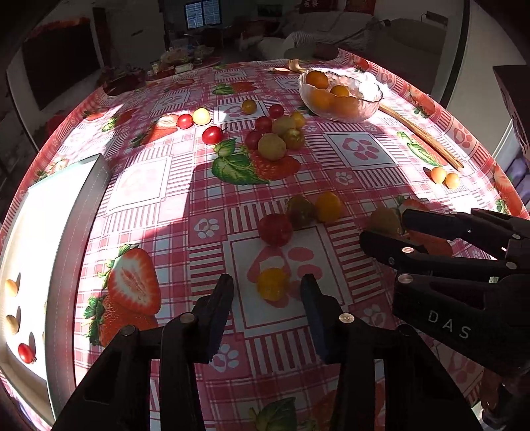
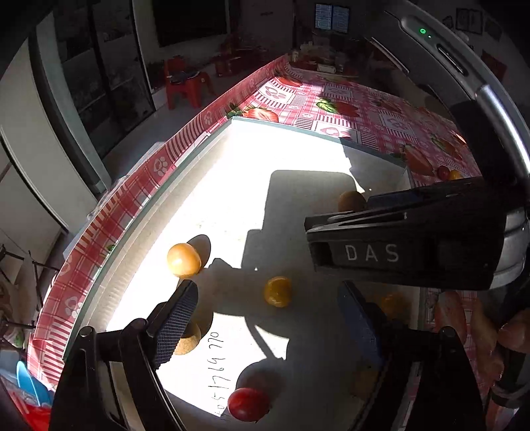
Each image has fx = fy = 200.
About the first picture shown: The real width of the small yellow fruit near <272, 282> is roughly 0.02 meters.
